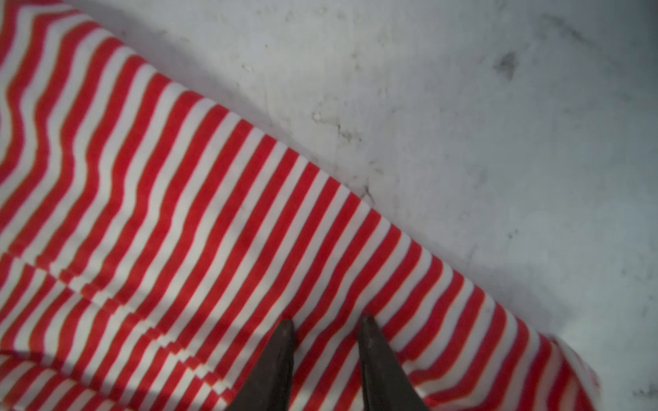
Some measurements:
Centering the tool tip on the striped cloth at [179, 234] calls for a sideways translation of 5 centimetres left.
Aligning the fingers with the striped cloth, as seen in the wrist camera, takes a vertical move of 4 centimetres up.
